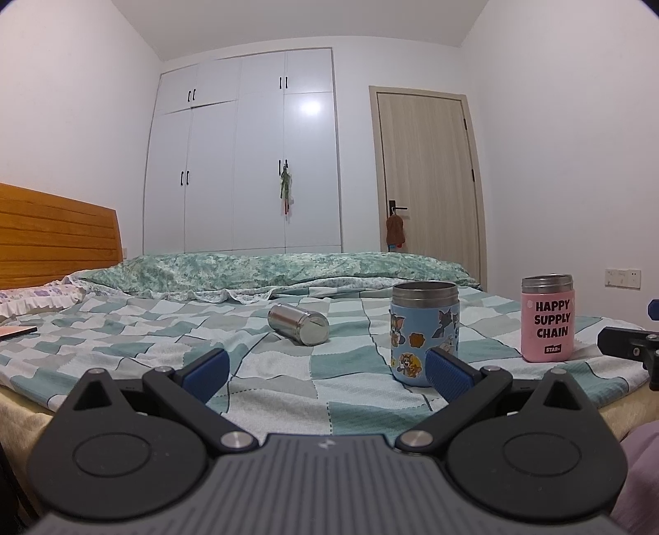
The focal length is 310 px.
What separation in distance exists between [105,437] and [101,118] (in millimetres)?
2570

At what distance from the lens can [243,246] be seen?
238.1 centimetres

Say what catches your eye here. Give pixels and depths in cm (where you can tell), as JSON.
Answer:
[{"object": "folded green quilt", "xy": [268, 268], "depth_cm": 124.4}, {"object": "blue cartoon-sleeved cup", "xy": [424, 331], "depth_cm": 31.2}, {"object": "bare steel cup", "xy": [299, 323], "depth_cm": 54.6}, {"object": "wooden headboard", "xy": [54, 235]}, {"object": "door", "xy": [428, 181], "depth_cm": 238.3}, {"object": "checked bed sheet", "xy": [288, 371], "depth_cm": 38.6}]

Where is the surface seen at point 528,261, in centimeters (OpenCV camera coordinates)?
(142.2, -9.5, 186.9)

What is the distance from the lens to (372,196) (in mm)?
2382

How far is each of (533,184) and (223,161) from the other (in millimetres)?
2400

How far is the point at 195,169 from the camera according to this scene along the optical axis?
2358mm

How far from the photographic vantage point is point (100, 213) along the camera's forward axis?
5.600ft

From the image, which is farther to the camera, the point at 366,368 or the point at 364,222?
the point at 364,222

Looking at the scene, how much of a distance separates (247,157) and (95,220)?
131.8 centimetres

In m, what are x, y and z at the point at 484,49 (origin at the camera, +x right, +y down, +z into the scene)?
(1.343, -1.950, 1.877)

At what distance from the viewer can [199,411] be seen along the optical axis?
0.070 meters

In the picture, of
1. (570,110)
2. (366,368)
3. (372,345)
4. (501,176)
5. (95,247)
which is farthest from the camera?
(501,176)

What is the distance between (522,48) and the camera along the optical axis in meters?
1.394

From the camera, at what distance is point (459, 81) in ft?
7.695

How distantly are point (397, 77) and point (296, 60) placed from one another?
3.076ft

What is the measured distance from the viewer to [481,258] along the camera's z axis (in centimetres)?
241.0

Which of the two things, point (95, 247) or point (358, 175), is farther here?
point (358, 175)
